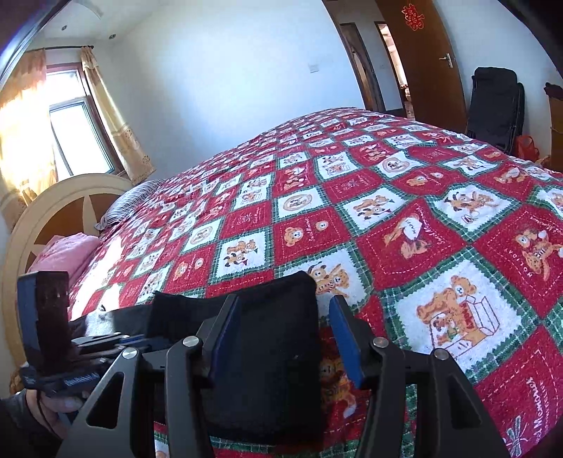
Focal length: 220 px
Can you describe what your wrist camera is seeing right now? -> I see a bedroom with a large bed under a red, green and white patterned teddy bear cover, a dark cloth lying on it near my black gripper fingers, a curtained window on the left and an open door at the back.
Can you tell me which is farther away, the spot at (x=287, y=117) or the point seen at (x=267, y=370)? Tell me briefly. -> The spot at (x=287, y=117) sits farther back.
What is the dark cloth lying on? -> The bed
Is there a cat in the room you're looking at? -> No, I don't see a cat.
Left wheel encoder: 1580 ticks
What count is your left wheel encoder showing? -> 1580 ticks
